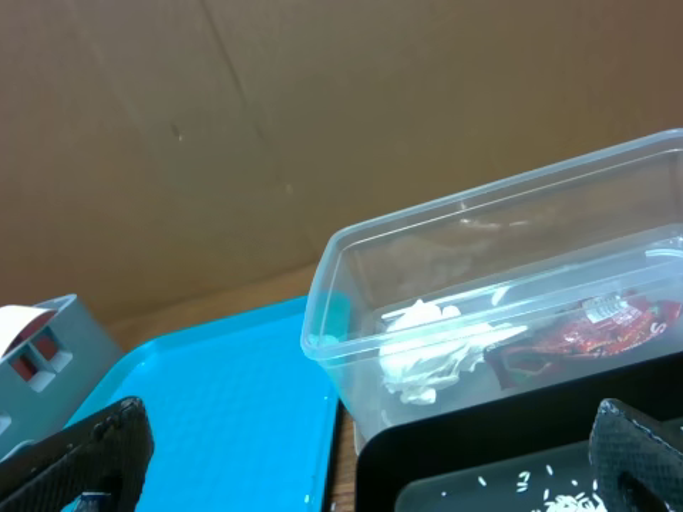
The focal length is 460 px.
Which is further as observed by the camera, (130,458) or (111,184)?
(111,184)

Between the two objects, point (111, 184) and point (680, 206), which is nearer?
point (680, 206)

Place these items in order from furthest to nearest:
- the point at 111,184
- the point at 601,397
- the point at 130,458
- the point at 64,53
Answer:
the point at 111,184, the point at 64,53, the point at 601,397, the point at 130,458

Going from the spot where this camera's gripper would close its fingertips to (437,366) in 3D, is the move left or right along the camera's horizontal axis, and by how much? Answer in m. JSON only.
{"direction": "right", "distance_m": 0.056}

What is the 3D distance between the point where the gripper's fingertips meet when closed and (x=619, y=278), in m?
0.20

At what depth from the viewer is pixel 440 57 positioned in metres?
0.52

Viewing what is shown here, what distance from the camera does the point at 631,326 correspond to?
30.6cm

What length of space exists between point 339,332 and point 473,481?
0.14 m

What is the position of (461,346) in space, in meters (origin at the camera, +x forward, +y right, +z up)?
(0.282, 0.075, -0.056)

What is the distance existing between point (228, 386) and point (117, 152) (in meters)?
0.35

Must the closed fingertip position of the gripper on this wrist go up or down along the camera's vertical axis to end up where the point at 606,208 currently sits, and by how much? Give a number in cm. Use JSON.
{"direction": "up", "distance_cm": 7.7}

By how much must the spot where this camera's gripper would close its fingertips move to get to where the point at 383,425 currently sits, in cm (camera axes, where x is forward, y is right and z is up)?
(22.9, 2.4, -8.5)

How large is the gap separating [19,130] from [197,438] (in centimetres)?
47.8

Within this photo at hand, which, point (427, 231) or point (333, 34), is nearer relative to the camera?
point (427, 231)

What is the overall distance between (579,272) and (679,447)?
0.38 m

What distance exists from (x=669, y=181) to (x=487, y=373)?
0.763 feet

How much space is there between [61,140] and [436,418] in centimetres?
59.3

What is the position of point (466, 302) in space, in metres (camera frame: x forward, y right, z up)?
(0.428, 0.117, -0.043)

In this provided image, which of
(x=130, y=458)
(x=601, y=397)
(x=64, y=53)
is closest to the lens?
(x=130, y=458)

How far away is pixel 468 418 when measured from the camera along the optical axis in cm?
27.1

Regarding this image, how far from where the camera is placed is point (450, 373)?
315mm

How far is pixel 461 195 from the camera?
1.314 ft

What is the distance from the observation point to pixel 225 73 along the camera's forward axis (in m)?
0.55

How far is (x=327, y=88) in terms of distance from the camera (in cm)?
54.8

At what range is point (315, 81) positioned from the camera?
54.5 centimetres

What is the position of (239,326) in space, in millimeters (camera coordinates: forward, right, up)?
(557, -120, -84)

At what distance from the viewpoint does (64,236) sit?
2.254 feet
